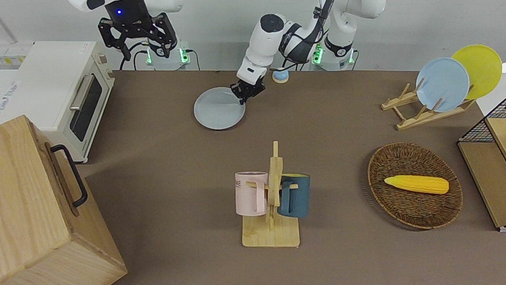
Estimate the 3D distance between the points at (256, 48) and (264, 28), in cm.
6.2
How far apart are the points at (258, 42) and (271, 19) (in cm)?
7.1
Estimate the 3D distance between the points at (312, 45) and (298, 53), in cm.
5.1
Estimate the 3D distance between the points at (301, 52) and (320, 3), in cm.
14.4
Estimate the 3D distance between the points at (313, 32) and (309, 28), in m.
0.016
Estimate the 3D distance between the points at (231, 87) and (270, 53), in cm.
20.8
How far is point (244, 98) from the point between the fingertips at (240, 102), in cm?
3.7
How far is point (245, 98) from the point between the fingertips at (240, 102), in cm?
3.7
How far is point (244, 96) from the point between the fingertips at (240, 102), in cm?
4.1
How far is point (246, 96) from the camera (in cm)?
110.2
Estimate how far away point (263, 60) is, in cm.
92.8
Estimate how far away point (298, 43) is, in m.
0.924
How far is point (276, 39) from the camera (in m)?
0.873
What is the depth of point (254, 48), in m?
0.903
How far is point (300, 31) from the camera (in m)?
0.935
